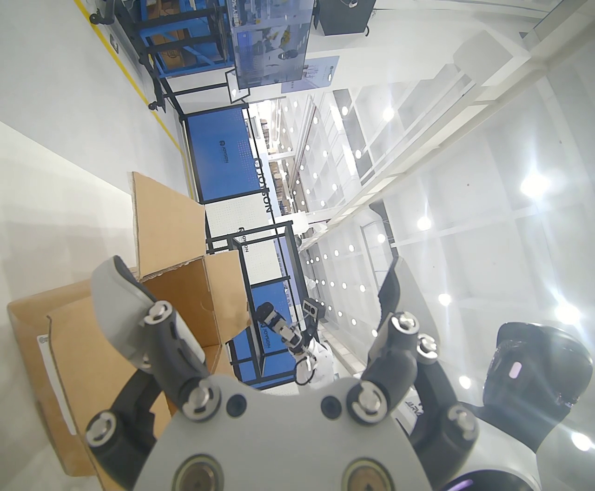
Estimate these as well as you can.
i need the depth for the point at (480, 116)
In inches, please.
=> about 144.2in
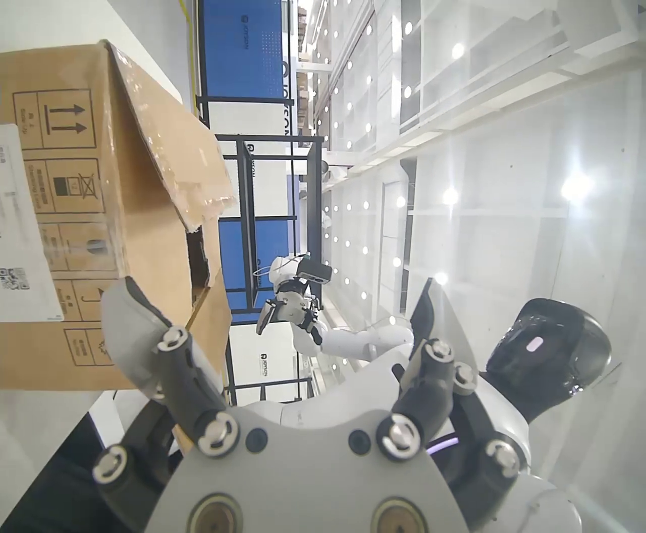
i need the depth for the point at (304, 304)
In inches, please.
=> about 20.3in
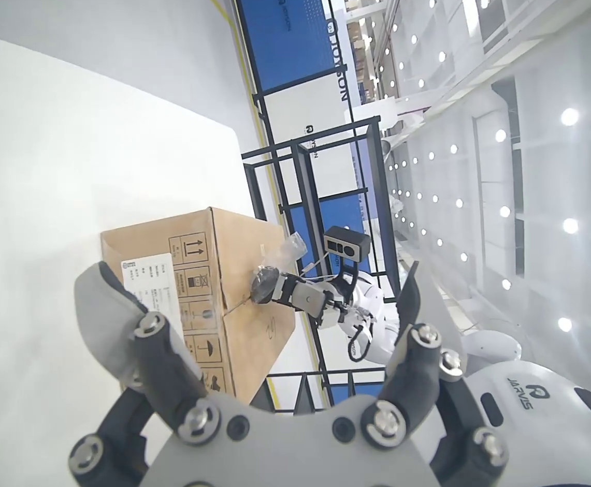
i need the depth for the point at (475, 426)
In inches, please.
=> about 2.6in
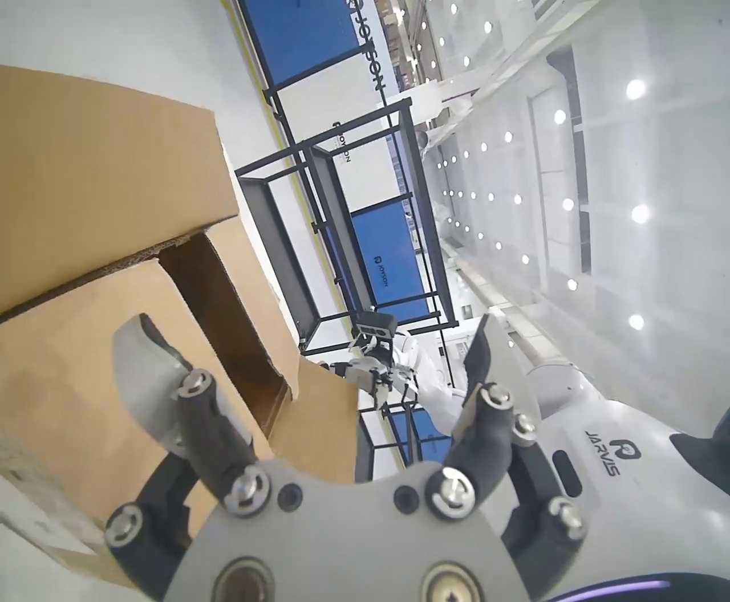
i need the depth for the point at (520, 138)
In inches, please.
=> about 181.5in
